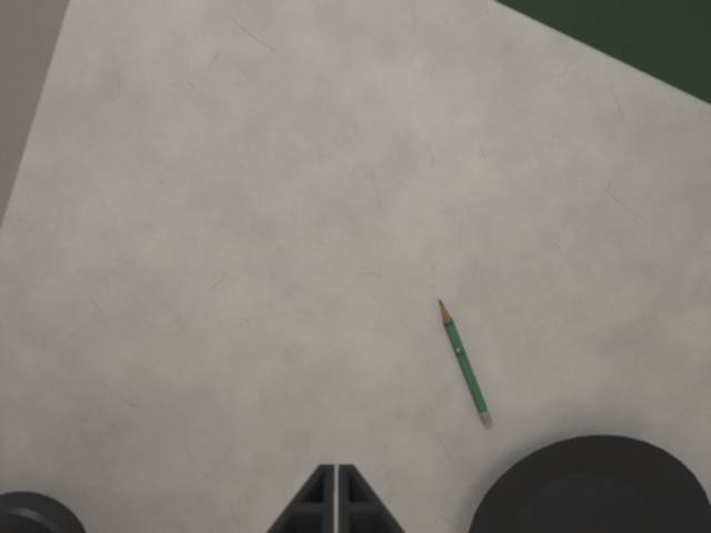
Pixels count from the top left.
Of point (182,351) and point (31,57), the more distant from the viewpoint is point (31,57).
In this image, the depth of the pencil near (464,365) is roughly 35.0 cm.
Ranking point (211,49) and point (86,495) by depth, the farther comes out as point (86,495).
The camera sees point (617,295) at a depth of 34.9 cm.
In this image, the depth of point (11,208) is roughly 33.4 cm.
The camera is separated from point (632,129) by 32.7 cm.
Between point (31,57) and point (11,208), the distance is 111.3 cm.
